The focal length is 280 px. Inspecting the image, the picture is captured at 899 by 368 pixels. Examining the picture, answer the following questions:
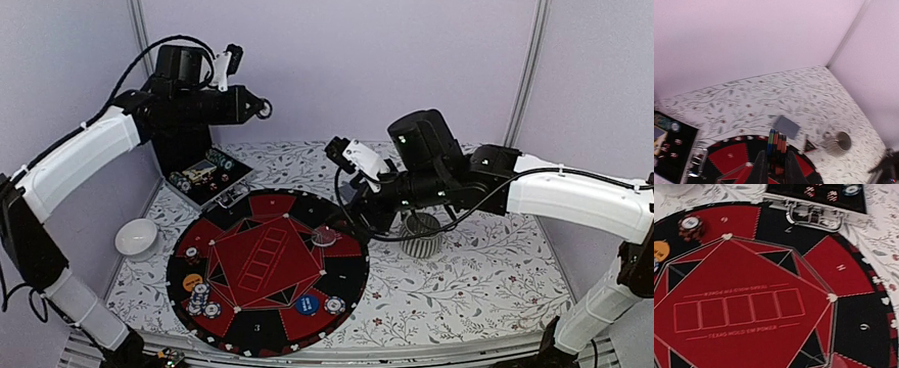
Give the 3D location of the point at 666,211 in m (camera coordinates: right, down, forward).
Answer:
(-0.210, -0.129, 0.496)

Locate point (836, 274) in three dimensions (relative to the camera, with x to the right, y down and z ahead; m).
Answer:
(0.099, -0.003, 0.445)

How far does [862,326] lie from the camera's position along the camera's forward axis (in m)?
0.394

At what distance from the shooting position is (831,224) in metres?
0.515

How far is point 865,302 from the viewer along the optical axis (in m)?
0.419

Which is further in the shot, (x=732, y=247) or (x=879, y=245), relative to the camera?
(x=879, y=245)

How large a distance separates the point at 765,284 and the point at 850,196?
283mm

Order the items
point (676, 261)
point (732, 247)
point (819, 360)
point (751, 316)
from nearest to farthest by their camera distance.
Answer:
1. point (819, 360)
2. point (751, 316)
3. point (676, 261)
4. point (732, 247)

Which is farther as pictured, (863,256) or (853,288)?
(863,256)

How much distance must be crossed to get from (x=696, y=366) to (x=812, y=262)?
24.5 centimetres

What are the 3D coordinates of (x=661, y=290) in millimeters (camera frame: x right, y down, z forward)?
(-172, 20, 390)

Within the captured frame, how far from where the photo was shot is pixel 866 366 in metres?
0.356

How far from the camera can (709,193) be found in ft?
1.764

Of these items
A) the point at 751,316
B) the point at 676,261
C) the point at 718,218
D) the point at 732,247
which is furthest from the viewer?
the point at 718,218

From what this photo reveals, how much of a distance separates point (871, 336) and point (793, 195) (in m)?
0.287

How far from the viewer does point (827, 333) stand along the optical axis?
0.380 metres

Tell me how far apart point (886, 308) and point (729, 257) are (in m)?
0.266

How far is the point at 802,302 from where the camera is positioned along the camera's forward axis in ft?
1.333

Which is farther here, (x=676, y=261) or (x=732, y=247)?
(x=732, y=247)

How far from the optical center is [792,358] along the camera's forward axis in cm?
35.2

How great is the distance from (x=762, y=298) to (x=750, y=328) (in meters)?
0.053

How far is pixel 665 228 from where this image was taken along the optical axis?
465 mm

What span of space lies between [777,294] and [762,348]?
8.9 centimetres
